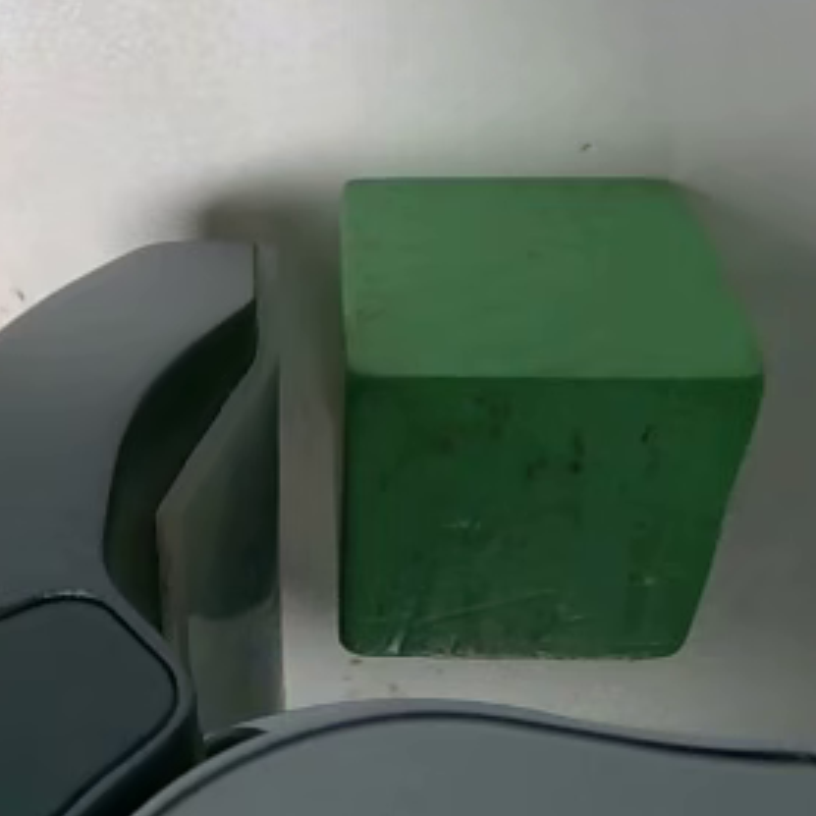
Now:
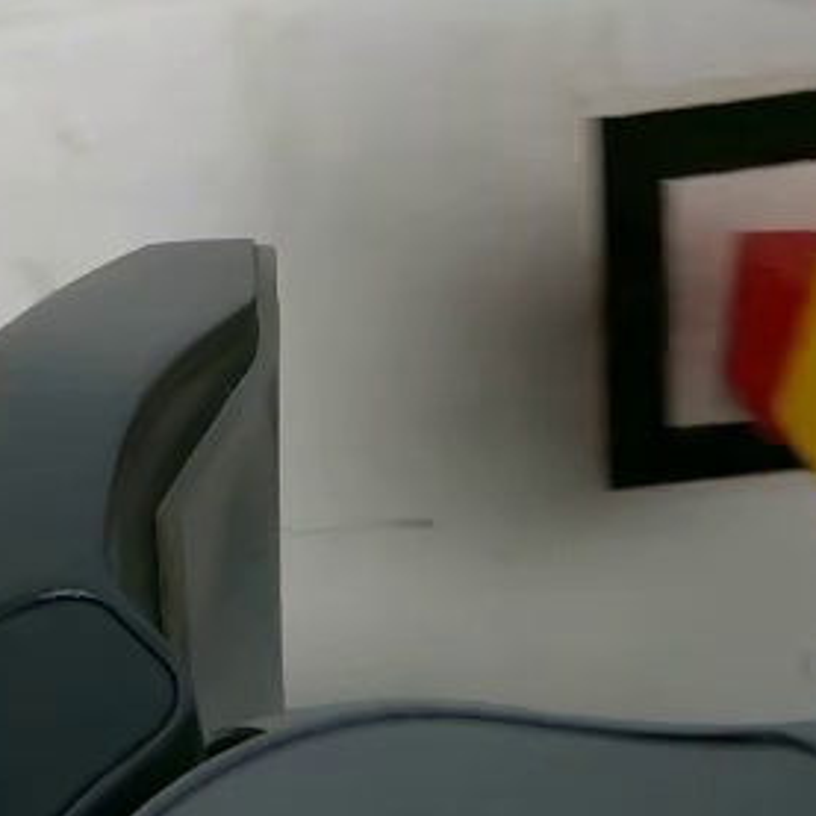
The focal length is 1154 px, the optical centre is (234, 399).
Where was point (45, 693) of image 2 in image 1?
on the gripper
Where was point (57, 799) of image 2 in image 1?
on the gripper
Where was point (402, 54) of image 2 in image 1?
out of view
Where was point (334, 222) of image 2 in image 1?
out of view
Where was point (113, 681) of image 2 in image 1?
on the gripper
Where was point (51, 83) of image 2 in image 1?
out of view
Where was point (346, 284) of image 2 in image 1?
out of view
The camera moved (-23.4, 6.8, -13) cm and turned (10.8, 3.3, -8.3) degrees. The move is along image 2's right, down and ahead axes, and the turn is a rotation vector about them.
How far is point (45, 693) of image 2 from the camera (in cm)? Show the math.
Same point in image 1: it moves with the camera, so can't triangulate
Depth by eye ≈ 7.1 cm
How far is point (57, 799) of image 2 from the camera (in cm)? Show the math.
Same point in image 1: it moves with the camera, so can't triangulate
Depth by eye ≈ 6.5 cm
